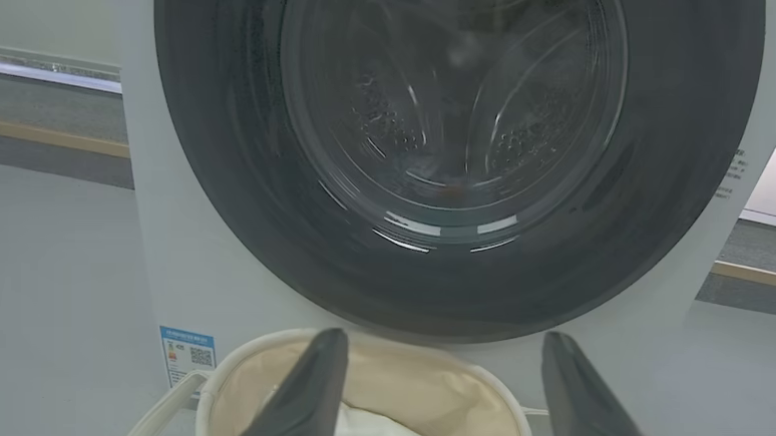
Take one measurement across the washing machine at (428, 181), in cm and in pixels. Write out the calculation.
Actual span ~ 61.4 cm
Edges: (134, 181), (755, 181)
Span in the image = 755 - 134 = 621 px
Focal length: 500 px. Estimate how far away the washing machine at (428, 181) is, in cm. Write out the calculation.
Depth = focal length * actual span / span in the image = 500 * 61.4 / 621 = 49.4 cm
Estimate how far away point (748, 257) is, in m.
1.278
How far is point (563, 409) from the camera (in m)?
0.088
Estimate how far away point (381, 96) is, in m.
0.486
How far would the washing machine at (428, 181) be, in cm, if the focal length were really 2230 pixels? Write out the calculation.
Depth = focal length * actual span / span in the image = 2230 * 61.4 / 621 = 220.5 cm
